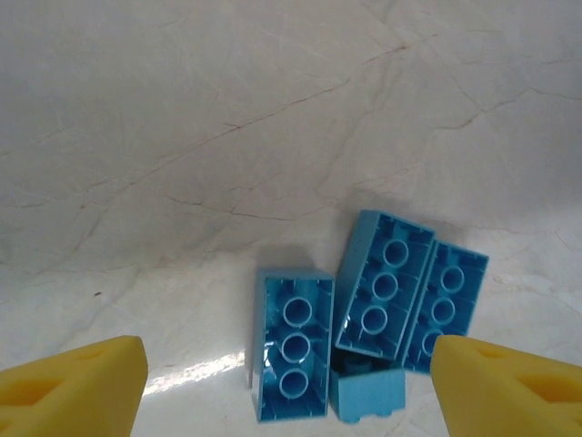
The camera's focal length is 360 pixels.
1. Treating the picture as a map oriented with south at the top, which is further south: the lego seen at (366, 384) or the small glossy blue plastic brick seen at (294, 304)?
the small glossy blue plastic brick
2. After rotating the image 180 degrees, would the small glossy blue plastic brick seen at (294, 304) be shown lower than the lego seen at (366, 384)?
yes
